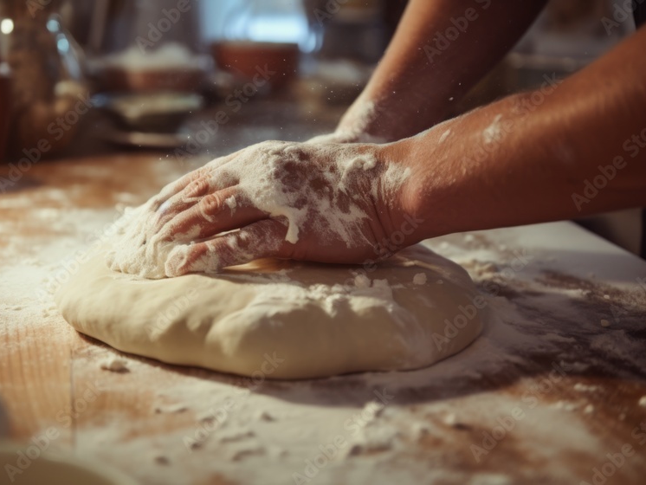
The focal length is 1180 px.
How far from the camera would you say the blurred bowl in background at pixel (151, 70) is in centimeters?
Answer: Roughly 137.7 cm from the viewpoint.
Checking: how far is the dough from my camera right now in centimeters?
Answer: Close to 78.0 cm.
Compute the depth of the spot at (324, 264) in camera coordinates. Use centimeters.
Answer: I'd estimate 84.8 cm.
